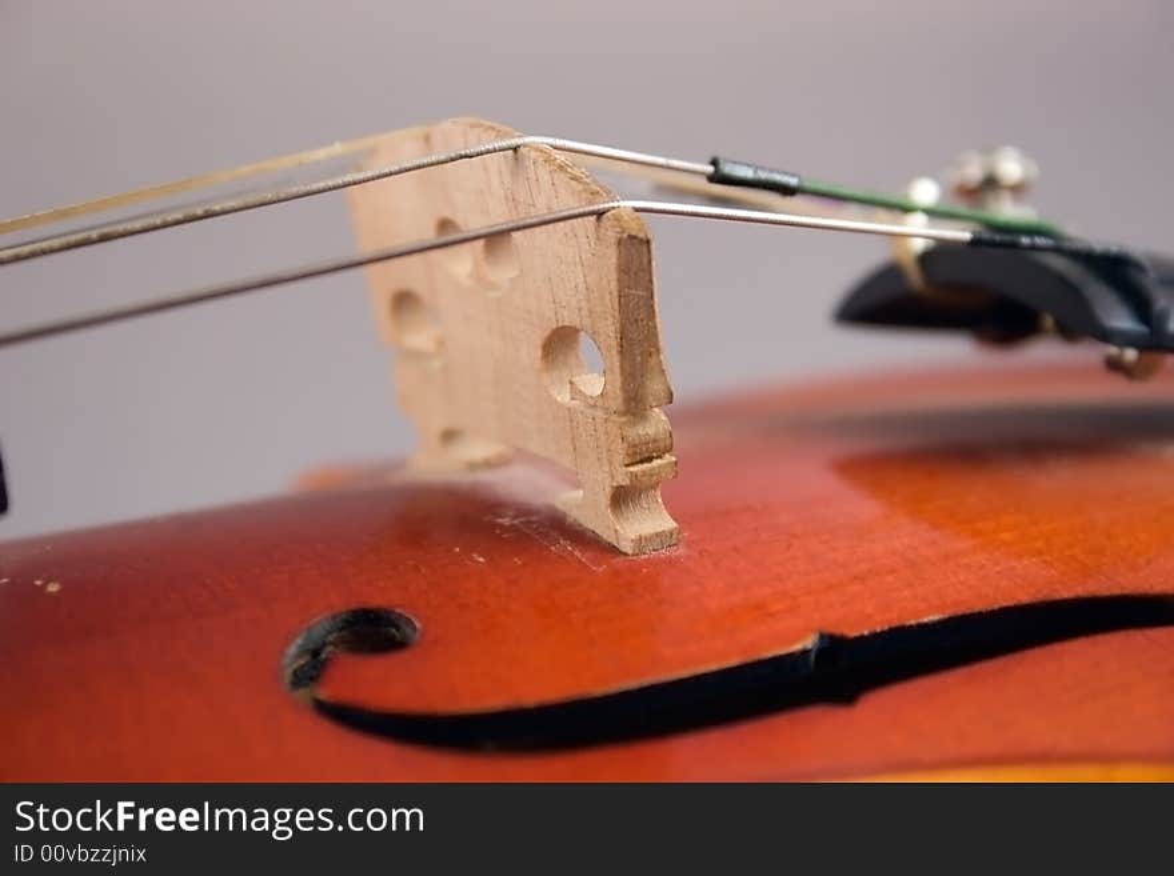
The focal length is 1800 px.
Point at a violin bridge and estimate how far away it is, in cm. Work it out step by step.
Location: (524, 327)
Endpoints: (408, 131), (657, 547)
Span in pixels = sqrt((657 - 408)**2 + (547 - 131)**2) = 485 px
Actual span ~ 4.0 cm
Depth = focal length * actual span / span in pixels = 1800 * 4.0 / 485 = 14.8 cm
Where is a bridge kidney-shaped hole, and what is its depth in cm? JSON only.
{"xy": [572, 364], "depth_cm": 14.9}
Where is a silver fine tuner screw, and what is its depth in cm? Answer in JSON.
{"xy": [993, 176], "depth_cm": 19.3}
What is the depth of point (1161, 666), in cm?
12.9
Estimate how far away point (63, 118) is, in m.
0.246
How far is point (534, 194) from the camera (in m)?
0.141
